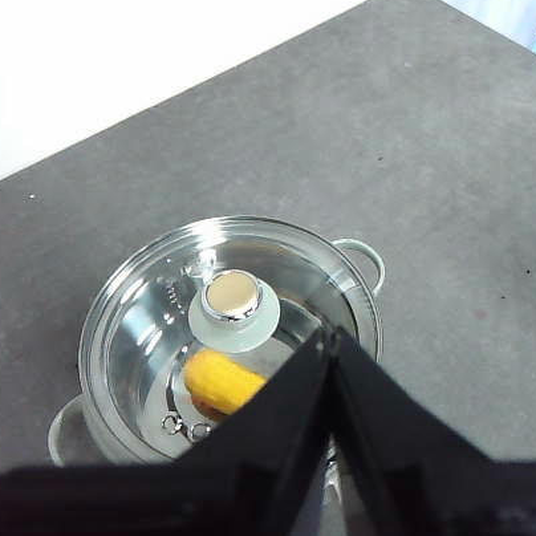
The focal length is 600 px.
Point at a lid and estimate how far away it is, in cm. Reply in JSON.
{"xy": [242, 287], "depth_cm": 45.3}
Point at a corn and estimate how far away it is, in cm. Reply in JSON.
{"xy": [218, 382], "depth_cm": 52.0}
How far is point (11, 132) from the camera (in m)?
0.731
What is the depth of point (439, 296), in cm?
69.1
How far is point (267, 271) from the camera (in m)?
0.573
